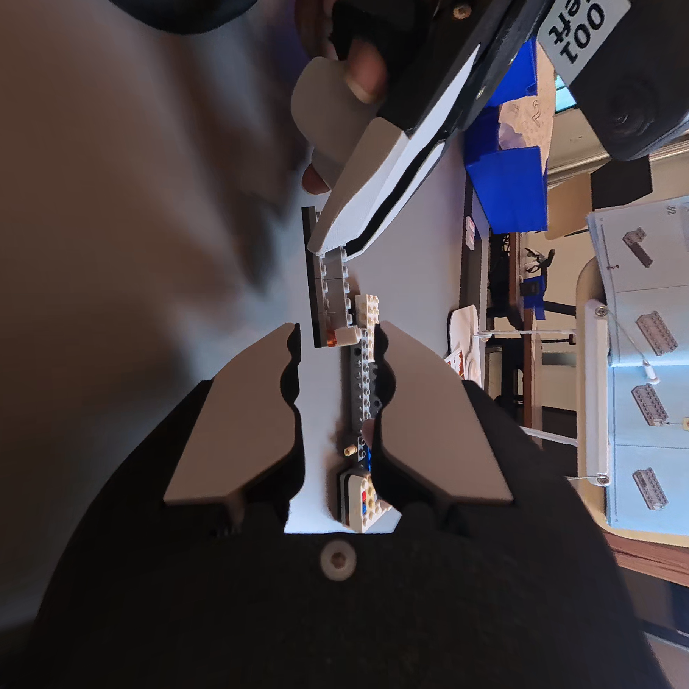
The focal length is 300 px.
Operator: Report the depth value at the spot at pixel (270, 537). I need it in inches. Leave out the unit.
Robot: 2.1
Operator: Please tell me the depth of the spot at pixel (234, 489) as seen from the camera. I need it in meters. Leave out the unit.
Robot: 0.063
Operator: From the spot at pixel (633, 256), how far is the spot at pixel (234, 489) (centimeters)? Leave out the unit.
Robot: 45.3
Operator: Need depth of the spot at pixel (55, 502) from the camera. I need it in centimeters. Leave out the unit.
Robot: 8.9
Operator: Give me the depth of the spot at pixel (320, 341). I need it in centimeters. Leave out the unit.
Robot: 14.2
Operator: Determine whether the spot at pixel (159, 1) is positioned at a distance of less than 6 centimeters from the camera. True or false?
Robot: false
